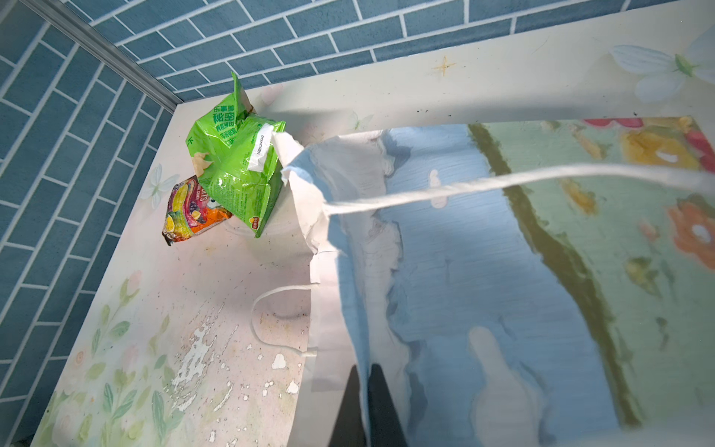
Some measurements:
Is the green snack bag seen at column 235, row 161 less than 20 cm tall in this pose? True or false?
True.
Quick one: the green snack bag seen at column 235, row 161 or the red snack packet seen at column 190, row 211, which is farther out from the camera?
The red snack packet.
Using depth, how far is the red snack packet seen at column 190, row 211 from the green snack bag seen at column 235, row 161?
14.1 cm.
